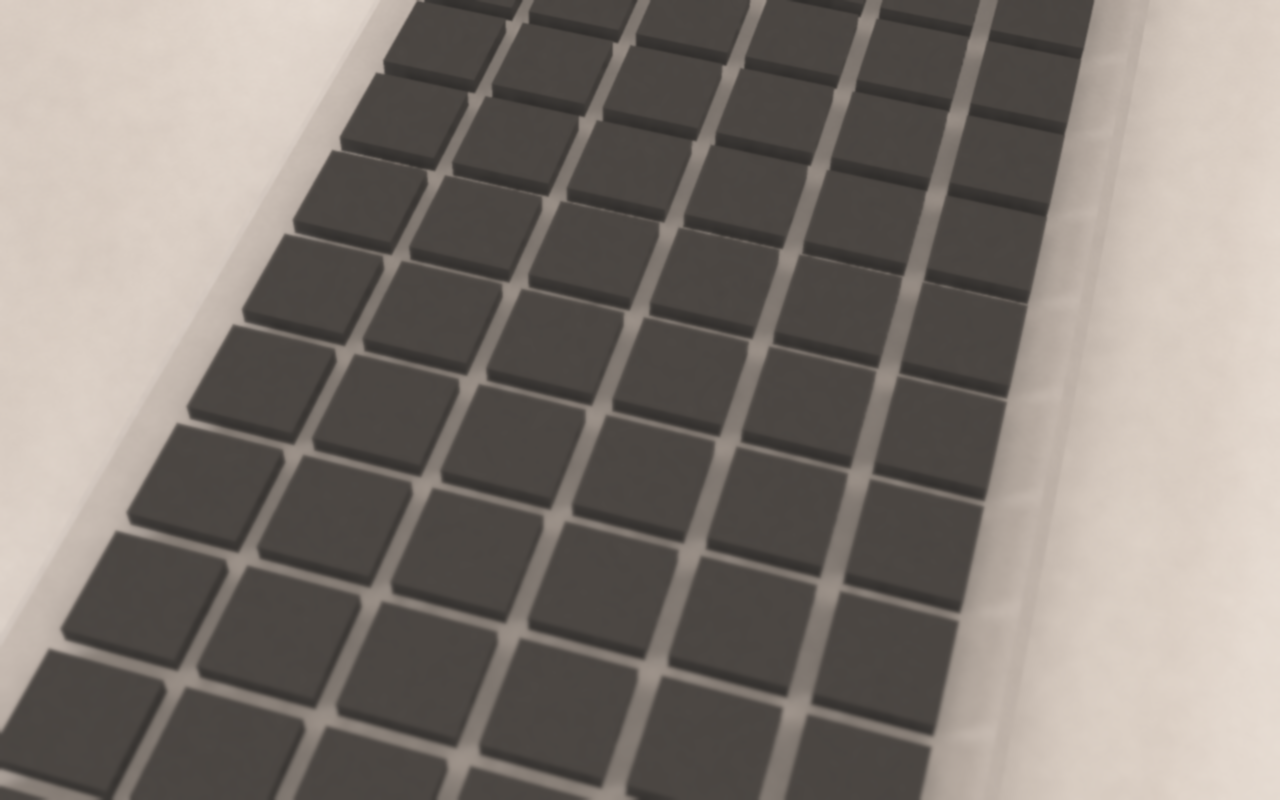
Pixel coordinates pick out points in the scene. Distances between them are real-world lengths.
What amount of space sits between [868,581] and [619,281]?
6.2 cm

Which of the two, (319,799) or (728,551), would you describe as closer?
(319,799)

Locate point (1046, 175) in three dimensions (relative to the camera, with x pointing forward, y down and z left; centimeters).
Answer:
(29.3, -3.5, -6.4)

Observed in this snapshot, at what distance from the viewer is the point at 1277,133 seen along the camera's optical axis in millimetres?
324

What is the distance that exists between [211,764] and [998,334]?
0.13 metres

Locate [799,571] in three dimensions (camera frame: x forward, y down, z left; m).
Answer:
(0.249, 0.023, -0.021)

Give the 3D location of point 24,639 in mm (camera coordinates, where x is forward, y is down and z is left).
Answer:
(241, 31, 80)

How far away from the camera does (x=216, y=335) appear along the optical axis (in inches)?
10.77

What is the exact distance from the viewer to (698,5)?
0.32 metres

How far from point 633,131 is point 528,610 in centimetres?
8.9

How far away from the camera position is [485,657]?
237mm

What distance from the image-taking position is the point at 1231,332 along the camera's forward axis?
29.5 cm

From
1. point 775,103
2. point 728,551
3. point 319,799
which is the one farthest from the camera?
point 775,103

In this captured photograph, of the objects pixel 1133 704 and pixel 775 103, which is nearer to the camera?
pixel 1133 704

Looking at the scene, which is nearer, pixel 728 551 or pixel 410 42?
pixel 728 551

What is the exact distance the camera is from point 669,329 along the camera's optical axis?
0.891 feet

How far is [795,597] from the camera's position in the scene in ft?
0.80

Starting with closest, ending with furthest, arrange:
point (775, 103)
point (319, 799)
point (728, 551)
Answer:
point (319, 799), point (728, 551), point (775, 103)

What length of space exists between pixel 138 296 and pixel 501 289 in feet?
0.20

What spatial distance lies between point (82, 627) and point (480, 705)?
0.172ft

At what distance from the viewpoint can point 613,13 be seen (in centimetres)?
31.5

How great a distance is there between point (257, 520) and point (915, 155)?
118 millimetres

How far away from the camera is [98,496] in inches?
10.05
